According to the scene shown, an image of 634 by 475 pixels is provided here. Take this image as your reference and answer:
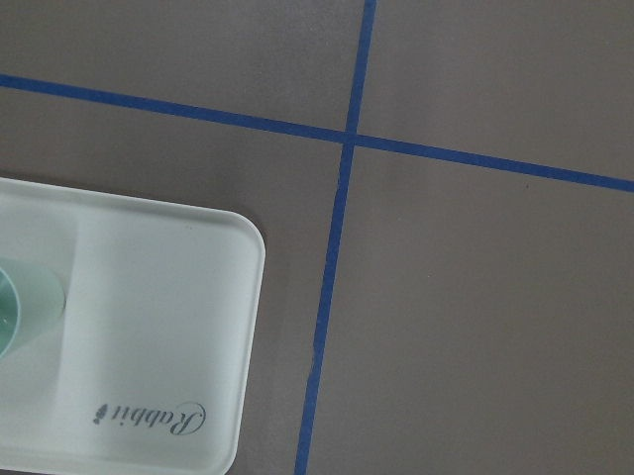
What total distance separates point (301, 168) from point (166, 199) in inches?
4.53

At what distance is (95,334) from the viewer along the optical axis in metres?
0.369

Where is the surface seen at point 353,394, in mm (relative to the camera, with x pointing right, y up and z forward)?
(30, -135, 388)

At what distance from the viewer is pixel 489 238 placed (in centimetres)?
40.1

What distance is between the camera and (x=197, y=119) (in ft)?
1.257

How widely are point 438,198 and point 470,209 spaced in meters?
0.030

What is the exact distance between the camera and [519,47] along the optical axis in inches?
16.04

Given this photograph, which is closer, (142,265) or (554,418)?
(142,265)

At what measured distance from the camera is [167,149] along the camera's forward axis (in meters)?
0.380

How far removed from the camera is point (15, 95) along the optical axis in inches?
14.63

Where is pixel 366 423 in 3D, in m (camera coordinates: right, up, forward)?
(0.041, -0.159, 0.388)

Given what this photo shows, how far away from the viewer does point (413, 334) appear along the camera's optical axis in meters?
0.393

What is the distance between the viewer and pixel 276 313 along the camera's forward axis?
383mm

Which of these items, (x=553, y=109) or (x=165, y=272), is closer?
(x=165, y=272)

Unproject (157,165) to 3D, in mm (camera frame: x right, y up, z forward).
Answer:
(-133, 58, 379)

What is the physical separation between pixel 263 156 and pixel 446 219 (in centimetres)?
16.7

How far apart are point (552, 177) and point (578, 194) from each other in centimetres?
2.8

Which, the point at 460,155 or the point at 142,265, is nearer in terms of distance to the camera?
the point at 142,265

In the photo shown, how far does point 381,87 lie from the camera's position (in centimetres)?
39.6

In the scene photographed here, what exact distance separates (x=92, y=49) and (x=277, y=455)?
1.217 ft

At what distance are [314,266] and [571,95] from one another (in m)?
0.278
